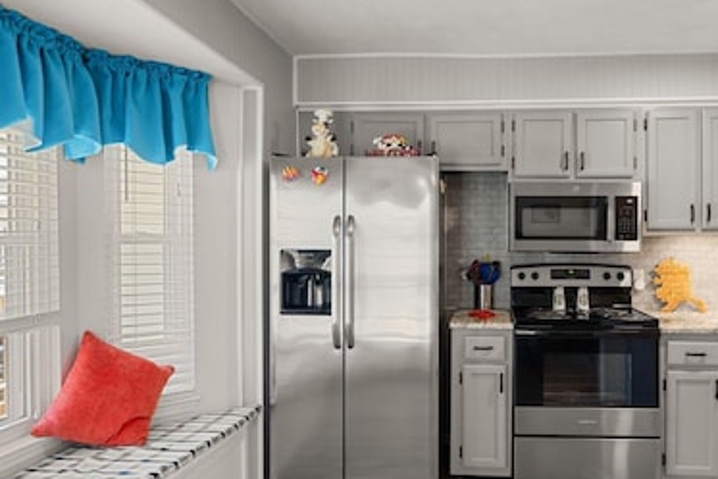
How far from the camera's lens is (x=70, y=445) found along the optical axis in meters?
2.68

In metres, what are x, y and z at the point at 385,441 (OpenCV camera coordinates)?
(0.15, 1.05, 3.24)

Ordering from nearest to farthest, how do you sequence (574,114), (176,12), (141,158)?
(176,12) → (141,158) → (574,114)

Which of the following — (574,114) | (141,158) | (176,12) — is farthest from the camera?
(574,114)

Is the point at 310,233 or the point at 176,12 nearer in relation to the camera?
the point at 176,12

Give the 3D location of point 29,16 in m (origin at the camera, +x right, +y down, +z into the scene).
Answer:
(-1.13, -0.78, 2.45)

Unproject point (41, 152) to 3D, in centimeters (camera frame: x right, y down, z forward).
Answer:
(-119, -33, 266)

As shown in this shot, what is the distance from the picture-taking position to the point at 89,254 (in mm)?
2858

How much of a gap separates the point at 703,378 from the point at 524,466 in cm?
109

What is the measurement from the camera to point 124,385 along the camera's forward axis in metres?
2.75

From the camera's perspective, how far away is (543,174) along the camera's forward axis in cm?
358

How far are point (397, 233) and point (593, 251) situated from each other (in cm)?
119

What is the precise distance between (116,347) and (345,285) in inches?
41.5

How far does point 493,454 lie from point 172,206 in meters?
2.12

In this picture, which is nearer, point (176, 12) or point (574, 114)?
point (176, 12)

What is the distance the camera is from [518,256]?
3.86 metres

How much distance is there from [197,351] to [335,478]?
0.96 meters

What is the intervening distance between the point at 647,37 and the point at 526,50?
67 centimetres

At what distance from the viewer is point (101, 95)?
2.83m

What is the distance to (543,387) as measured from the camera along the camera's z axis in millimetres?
3283

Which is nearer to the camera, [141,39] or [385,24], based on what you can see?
[141,39]

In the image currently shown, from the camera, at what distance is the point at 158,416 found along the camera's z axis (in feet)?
10.0

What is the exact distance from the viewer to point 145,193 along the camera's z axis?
10.2 ft
